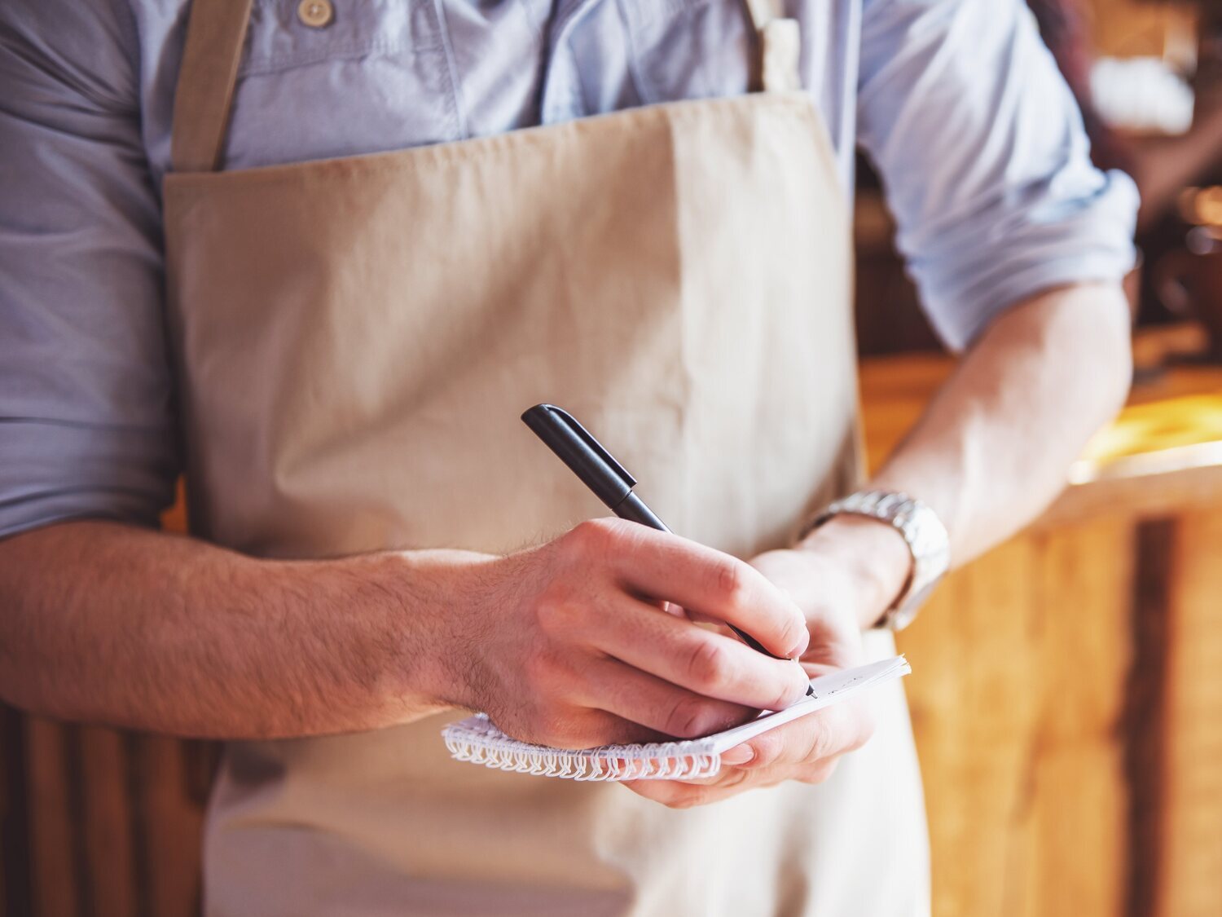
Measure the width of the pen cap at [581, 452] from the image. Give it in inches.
0.5 inches.
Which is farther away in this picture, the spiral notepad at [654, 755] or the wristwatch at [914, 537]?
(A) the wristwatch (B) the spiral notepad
A
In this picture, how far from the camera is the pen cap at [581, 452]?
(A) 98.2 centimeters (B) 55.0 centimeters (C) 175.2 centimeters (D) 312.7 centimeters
B
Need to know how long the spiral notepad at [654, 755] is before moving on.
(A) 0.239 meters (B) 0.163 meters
B
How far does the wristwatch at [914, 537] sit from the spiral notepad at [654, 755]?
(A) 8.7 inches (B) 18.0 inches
A
